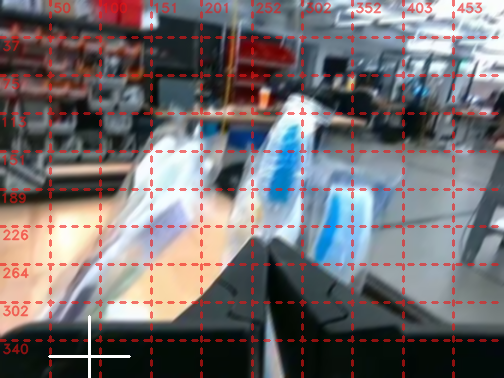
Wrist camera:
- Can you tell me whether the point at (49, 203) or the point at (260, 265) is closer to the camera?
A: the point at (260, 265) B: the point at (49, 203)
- A
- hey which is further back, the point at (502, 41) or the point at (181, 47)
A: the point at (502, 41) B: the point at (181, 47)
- A
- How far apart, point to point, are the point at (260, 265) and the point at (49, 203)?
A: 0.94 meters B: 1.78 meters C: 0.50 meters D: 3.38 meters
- C
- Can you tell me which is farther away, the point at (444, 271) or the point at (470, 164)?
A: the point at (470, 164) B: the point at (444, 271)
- A
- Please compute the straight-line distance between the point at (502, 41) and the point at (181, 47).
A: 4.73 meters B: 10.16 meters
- A
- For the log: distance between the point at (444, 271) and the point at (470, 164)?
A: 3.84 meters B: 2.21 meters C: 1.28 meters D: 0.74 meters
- A
